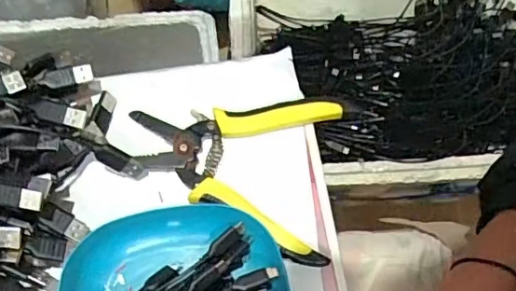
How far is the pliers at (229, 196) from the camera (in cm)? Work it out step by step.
Edges: (129, 116), (345, 116)
Physical size parallel to the image plane ≈ 15.0 cm
Size in pixels = 345 - 129 = 216 px
Focal length ≈ 550 px
Depth = focal length × physical size / size in pixels = 550 × 15.0 / 216 = 38.2 cm
